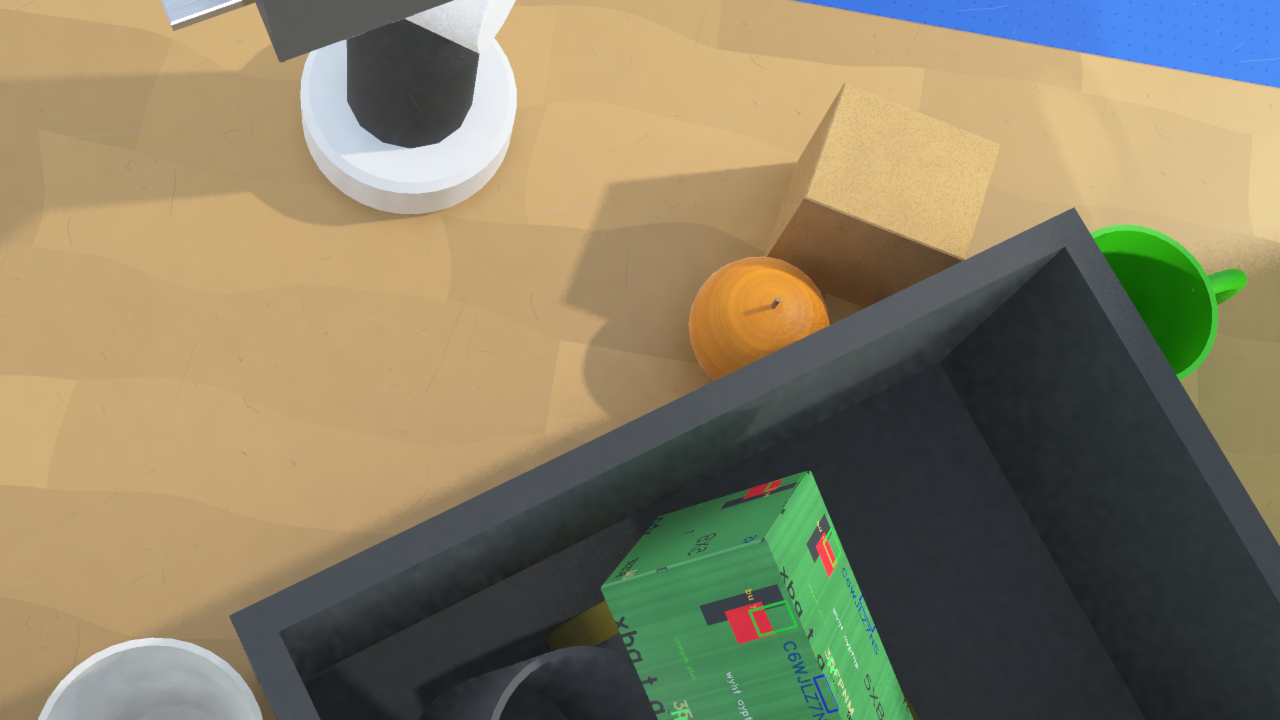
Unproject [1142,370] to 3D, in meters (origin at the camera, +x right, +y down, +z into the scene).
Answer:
(0.206, 0.004, 0.723)

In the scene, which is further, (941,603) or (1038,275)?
(941,603)

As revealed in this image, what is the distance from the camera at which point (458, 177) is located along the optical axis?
848 millimetres

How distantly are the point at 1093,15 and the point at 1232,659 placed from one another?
1108mm

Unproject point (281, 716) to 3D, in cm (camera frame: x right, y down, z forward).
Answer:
(-12.8, 12.8, 63.1)

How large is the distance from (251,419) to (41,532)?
0.107 m

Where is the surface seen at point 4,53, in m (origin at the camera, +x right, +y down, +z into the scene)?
(-0.312, -0.151, 0.866)

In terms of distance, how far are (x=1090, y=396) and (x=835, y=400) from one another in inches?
4.70

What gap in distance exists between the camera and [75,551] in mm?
802

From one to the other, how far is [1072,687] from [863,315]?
0.256m

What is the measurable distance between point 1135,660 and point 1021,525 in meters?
0.084

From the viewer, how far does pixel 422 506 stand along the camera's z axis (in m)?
0.833

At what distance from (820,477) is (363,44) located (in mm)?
302

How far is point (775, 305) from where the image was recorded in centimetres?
81.7

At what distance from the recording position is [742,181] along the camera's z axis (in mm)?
907

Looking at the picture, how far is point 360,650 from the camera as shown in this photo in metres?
0.803

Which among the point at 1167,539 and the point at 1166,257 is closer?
the point at 1167,539

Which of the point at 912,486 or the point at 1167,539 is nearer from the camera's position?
the point at 1167,539

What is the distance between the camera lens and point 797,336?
0.824 m

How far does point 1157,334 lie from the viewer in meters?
0.892

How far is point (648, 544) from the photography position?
694 millimetres
